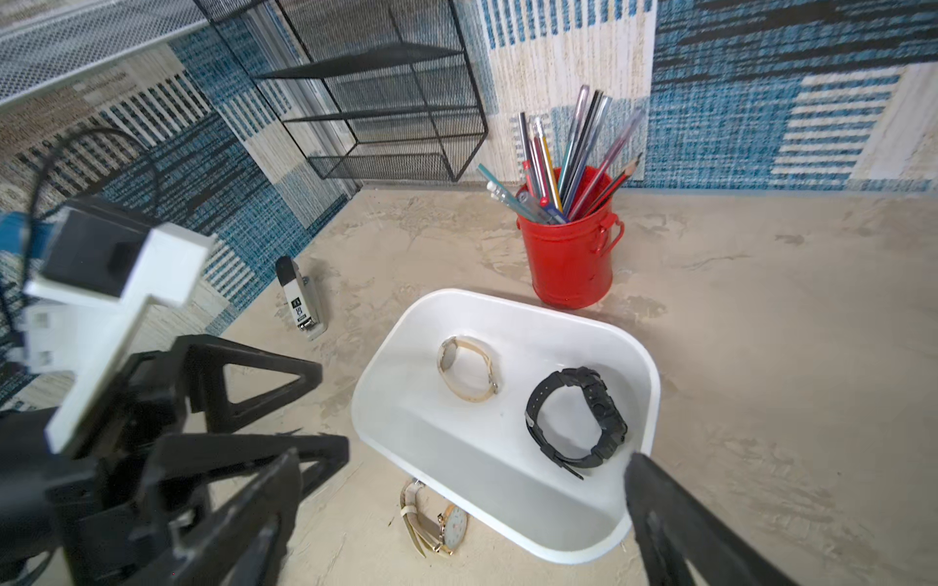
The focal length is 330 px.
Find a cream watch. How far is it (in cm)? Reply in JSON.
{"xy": [441, 535], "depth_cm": 27.7}
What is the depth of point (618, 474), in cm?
26.4
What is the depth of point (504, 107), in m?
0.523
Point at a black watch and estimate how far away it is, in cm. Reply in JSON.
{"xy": [581, 377], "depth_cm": 28.3}
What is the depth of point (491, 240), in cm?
51.0
